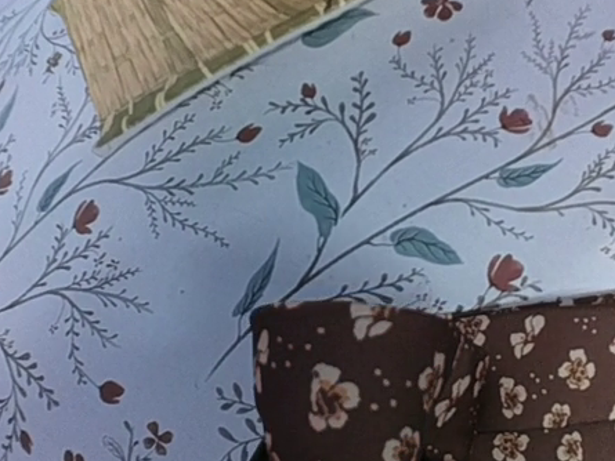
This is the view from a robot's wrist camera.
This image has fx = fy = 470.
**Question:** Of the surface at column 612, row 129 and the surface at column 290, row 373, which sits deeper in the scene?
**Answer:** It would be the surface at column 612, row 129.

**Question:** For this image, is the surface at column 69, row 137 less than 30 centimetres away from the camera?
**Answer:** Yes.

**Question:** Please tell me the depth of the surface at column 125, row 101 as seen from the camera. In cm, please.
**Answer:** About 16.1 centimetres.

**Question:** How far does the surface at column 612, row 129 sit from the surface at column 125, row 101? In cm, please.
**Answer:** I get 17.4 centimetres.

**Question:** If I'm looking through this camera, how far away is the surface at column 427, row 249? In cm, please.
**Answer:** 14.3 centimetres, roughly.

**Question:** Could you estimate how far the surface at column 57, row 141 is from the camera? In cm, please.
**Answer:** Its depth is about 20.9 centimetres.

**Question:** At what distance from the camera does the surface at column 292, row 239 appear? In cm, please.
**Answer:** Estimated at 15.7 centimetres.

